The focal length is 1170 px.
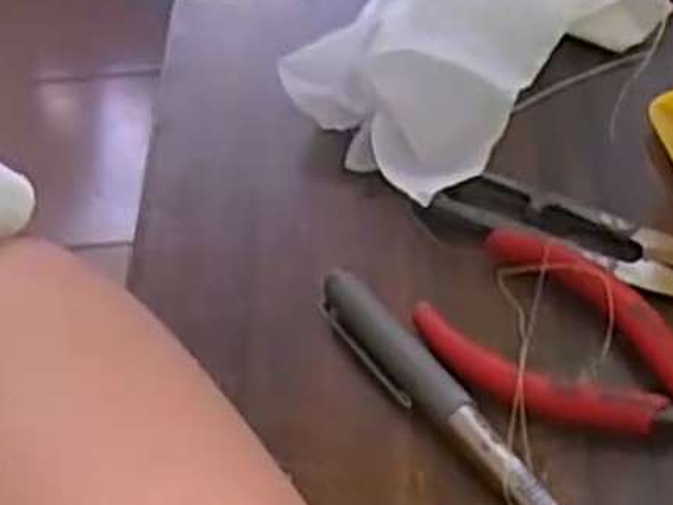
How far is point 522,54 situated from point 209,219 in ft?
0.373

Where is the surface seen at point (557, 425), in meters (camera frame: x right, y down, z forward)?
(0.056, 0.044, 0.296)

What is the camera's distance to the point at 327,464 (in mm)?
304

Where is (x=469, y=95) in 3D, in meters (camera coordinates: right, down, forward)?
(0.038, -0.045, 0.337)

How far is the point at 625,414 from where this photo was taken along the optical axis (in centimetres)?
29.0

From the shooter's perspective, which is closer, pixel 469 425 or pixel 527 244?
pixel 469 425

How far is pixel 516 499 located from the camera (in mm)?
280

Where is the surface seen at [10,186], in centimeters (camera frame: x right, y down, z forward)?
(-7.7, -1.6, 29.6)

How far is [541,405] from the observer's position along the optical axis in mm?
296

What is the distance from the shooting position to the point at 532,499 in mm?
277

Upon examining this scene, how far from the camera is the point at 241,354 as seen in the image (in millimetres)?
338

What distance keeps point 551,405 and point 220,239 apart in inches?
5.21

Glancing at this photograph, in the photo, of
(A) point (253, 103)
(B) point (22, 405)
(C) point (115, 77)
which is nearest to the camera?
(B) point (22, 405)

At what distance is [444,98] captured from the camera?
13.51 inches

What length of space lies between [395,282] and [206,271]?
5.8 cm

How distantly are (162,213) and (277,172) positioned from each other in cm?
4.0

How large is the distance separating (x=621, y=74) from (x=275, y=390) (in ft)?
0.576

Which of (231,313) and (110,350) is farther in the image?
(231,313)

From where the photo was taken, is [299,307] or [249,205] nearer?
[299,307]

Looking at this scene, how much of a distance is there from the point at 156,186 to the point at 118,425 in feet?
0.586

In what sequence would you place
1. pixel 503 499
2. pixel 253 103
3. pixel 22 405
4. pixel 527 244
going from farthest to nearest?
pixel 253 103
pixel 527 244
pixel 503 499
pixel 22 405

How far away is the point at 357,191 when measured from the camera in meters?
0.376

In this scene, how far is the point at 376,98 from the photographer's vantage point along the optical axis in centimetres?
35.6
